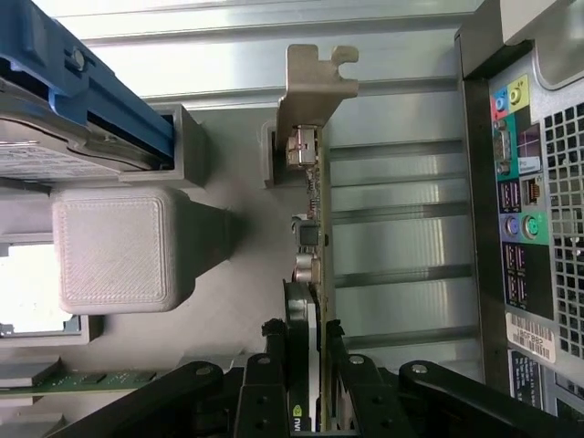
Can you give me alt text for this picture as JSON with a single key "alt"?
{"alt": "A black gripper holds a circuit card with a metal bracket above a grey work surface, with computer parts on either side."}
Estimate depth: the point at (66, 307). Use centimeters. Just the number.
7.9
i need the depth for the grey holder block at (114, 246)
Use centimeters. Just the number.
7.8
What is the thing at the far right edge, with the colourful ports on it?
The back of a desktop computer
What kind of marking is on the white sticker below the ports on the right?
A barcode
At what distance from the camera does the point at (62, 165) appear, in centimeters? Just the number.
15.5
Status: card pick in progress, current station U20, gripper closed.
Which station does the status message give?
U20
